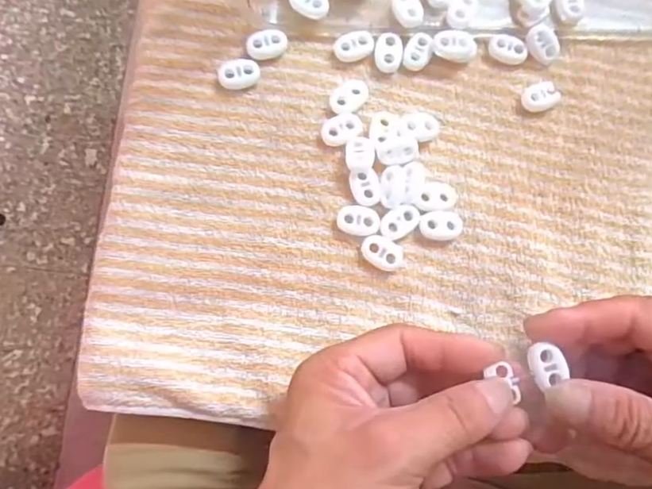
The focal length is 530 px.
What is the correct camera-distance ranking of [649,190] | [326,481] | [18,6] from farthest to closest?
[18,6]
[649,190]
[326,481]

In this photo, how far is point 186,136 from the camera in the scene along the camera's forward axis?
28.6 centimetres

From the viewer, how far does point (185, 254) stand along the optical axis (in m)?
0.276

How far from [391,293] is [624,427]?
117 millimetres

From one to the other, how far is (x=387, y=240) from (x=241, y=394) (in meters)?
0.108

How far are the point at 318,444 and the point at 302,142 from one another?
0.160 meters

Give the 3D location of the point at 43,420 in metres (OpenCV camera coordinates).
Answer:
(-0.388, 0.241, 0.733)

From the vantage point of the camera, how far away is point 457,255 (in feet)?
0.935

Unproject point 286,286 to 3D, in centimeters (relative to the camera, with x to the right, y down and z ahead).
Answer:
(-2.1, 2.2, 27.6)

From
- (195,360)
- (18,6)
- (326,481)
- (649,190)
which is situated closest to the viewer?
(326,481)

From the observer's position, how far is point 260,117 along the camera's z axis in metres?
0.290

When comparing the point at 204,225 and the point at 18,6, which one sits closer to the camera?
the point at 204,225

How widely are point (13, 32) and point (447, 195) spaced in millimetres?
824

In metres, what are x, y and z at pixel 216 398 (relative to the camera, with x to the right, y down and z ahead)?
(-0.054, 0.076, 0.262)

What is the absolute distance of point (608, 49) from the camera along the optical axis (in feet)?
1.014

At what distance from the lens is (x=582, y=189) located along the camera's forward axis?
29.5 cm

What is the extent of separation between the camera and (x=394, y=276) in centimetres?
27.9

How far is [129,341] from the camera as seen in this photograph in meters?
0.266

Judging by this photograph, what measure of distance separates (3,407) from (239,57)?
664mm

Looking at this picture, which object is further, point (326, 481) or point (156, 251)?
point (156, 251)

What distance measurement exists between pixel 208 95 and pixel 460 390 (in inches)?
7.78

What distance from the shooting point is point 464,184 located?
29.1 centimetres
